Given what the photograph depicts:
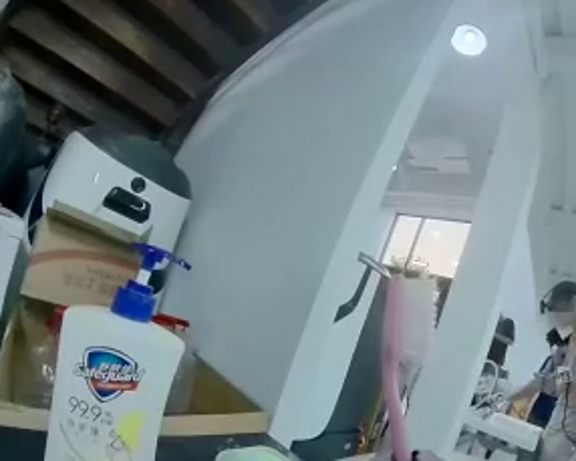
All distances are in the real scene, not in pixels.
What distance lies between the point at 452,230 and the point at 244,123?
4504 mm

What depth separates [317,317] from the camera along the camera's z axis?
2.417 feet

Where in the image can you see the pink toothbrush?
[395, 361]

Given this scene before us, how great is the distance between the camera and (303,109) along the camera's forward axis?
1245mm

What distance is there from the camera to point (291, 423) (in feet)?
2.263

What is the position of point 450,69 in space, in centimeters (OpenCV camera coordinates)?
(137.1, -161.4, 256.8)

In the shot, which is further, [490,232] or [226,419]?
[490,232]

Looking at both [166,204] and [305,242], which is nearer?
[305,242]

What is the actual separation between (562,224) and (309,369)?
328.2 cm

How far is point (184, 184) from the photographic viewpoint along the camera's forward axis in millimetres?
1278

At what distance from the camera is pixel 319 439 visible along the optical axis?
104.1cm

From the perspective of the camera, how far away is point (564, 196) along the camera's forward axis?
84.73 inches

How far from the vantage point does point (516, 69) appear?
1.334 metres

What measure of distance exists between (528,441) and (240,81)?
2813mm

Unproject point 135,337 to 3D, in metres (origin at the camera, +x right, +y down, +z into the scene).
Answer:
(-0.113, 0.070, 0.217)

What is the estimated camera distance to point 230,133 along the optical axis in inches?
65.84

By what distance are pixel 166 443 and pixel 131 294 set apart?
0.199m

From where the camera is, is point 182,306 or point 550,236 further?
point 550,236
